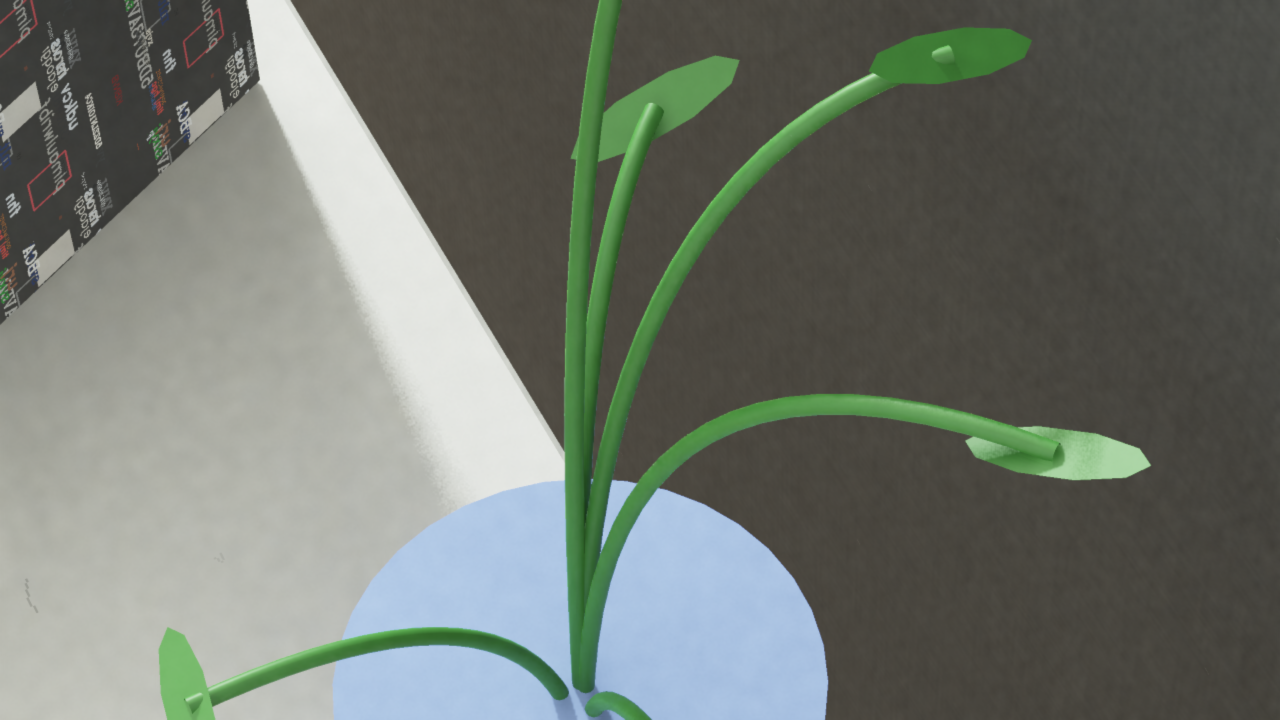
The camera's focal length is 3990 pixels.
[INFO] the spot at pixel [202, 28] depth value: 1.07 m
[INFO] farther one between the spot at pixel [679, 684] and the spot at pixel [222, 17]: The spot at pixel [222, 17]
[INFO] depth order the spot at pixel [791, 54] vs the spot at pixel [786, 661] - farther: The spot at pixel [791, 54]
